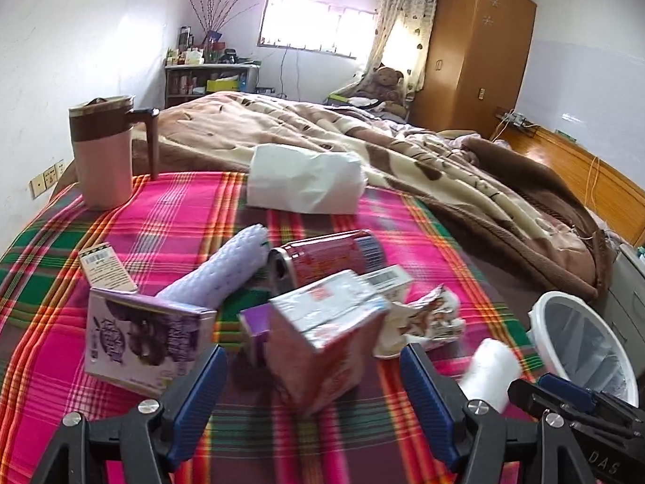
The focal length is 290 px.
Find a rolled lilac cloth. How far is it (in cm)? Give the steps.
Pixel: (221, 273)
Opposite edges: (208, 259), (233, 292)
Size in pixels = sqrt((233 - 208)^2 + (292 - 259)^2) = 41 px
Actual size ≈ 3.0 cm
Depth = focal length * actual size / size in pixels = 290 * 3.0 / 41 = 21.2 cm
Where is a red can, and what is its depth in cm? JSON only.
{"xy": [325, 258], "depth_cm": 20.5}
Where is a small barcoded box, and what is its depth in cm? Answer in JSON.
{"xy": [105, 266], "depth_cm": 17.6}
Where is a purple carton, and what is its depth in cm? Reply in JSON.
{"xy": [147, 340], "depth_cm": 12.6}
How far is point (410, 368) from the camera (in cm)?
10.3
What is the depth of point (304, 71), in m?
2.137
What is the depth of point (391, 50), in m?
1.920
